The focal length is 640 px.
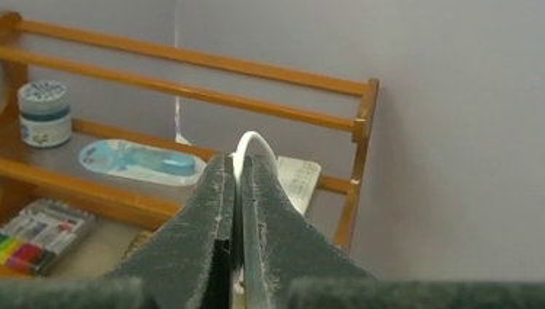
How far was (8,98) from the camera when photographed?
0.837 meters

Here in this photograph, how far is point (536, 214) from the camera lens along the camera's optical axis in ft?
2.166

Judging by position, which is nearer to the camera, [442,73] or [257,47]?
[442,73]

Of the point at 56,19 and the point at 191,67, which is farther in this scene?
the point at 56,19

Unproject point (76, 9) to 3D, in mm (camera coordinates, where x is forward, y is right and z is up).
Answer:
(863, -276, 203)

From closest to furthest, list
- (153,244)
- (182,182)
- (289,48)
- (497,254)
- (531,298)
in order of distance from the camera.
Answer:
(531,298)
(153,244)
(497,254)
(182,182)
(289,48)

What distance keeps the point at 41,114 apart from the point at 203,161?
0.213 metres

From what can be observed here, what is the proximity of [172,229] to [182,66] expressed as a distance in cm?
67.9

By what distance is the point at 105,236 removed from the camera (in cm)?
89.4

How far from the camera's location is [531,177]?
64.8 cm

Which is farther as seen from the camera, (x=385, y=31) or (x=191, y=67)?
(x=191, y=67)

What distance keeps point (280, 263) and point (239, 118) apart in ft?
2.900

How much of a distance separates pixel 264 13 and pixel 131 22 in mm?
230

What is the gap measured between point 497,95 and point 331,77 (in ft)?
0.601

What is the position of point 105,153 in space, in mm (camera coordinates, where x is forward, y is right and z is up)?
(808, -215, 2)

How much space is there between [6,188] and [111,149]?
7.37 inches

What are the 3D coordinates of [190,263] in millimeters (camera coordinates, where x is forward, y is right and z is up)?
(85, -11, -14)

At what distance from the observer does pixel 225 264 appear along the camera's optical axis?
0.279ft

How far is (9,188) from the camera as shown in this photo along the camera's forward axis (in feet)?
2.911

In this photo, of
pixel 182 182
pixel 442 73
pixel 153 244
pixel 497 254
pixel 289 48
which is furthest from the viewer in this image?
pixel 289 48

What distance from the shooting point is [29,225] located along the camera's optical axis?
0.863 m

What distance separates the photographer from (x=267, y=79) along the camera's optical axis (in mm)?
734

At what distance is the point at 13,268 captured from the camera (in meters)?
0.792
